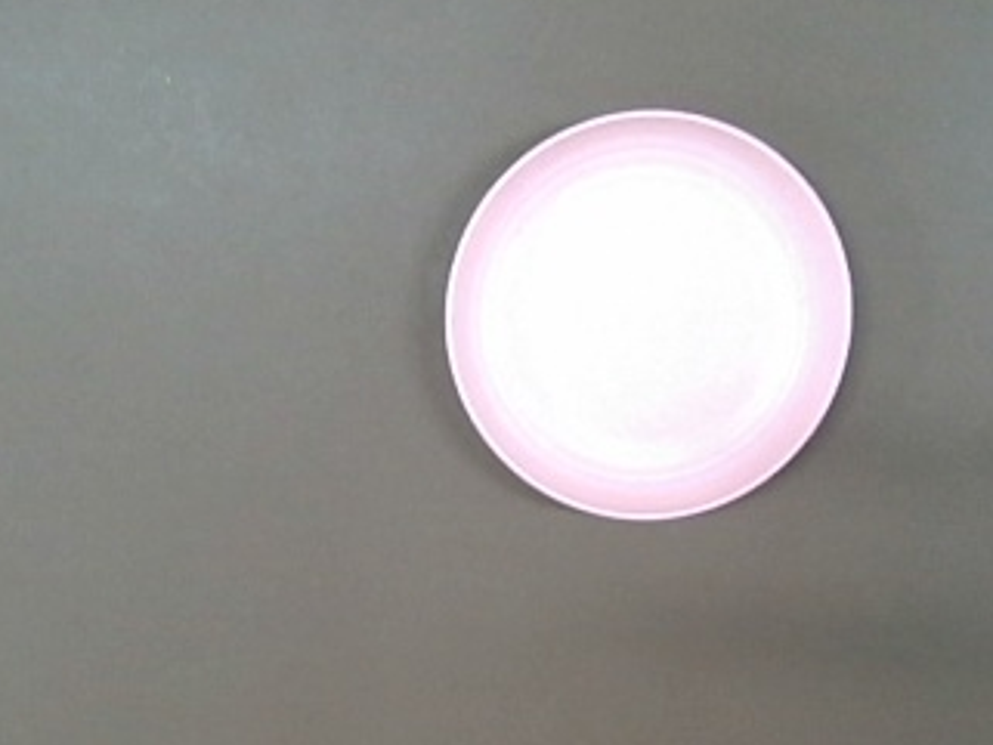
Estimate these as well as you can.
the pink plate physical width (cm) ... 20
